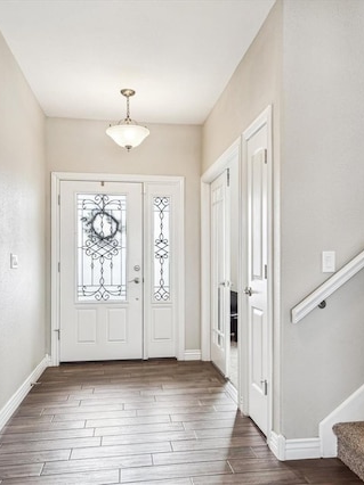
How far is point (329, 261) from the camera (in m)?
2.545
